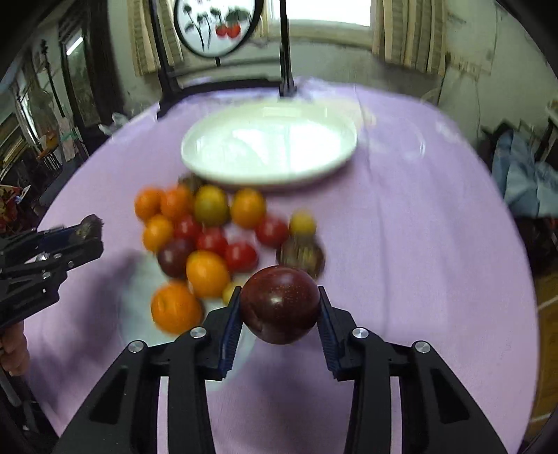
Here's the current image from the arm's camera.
[INFO] closer: the cloth at pixel (140, 314) or the dark red plum at pixel (280, 300): dark red plum
[INFO] farther object (pixel (208, 377) | pixel (424, 189)): pixel (424, 189)
[INFO] pixel (396, 191) depth (metres): 0.241
[INFO] pixel (345, 141) camera distance (metres): 0.279
